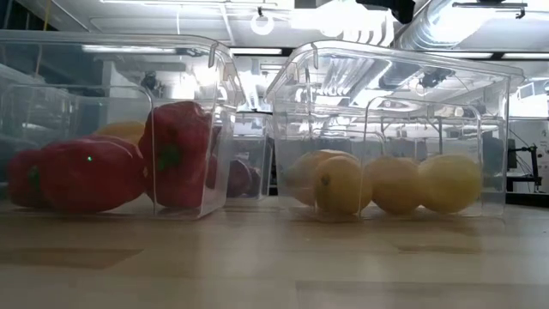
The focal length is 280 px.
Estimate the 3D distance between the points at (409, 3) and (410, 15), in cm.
2.1
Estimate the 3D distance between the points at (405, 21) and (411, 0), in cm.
3.3
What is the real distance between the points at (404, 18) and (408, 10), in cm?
1.3
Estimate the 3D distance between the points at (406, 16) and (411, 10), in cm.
1.1
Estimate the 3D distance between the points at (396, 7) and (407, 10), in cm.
2.0
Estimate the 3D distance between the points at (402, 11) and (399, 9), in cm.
0.9
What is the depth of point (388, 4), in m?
0.486
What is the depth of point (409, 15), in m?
0.497
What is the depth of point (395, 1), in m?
0.479
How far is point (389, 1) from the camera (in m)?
0.481
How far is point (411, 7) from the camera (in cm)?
48.6
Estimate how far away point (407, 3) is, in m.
0.481
